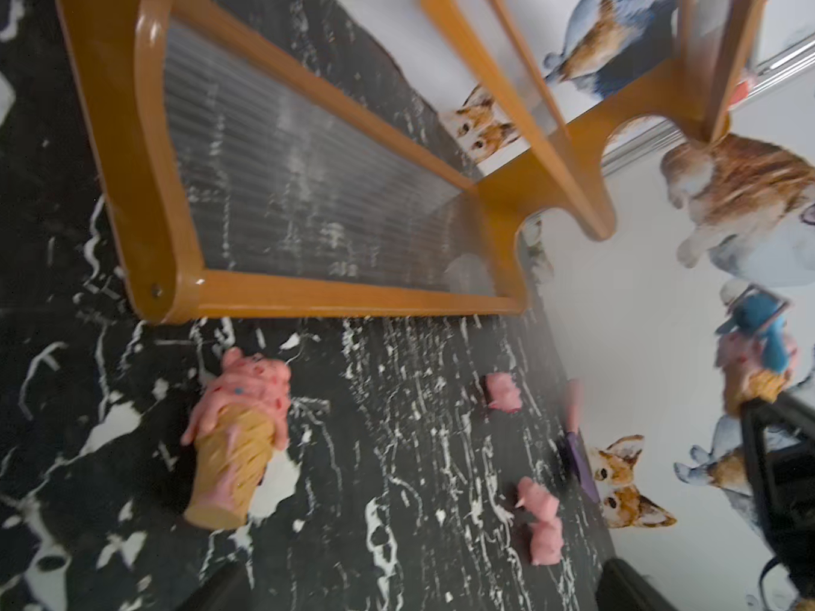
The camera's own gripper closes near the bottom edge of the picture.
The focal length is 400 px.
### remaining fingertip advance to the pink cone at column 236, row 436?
Approx. 6.6 centimeters.

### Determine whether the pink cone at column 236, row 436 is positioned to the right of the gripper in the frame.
no

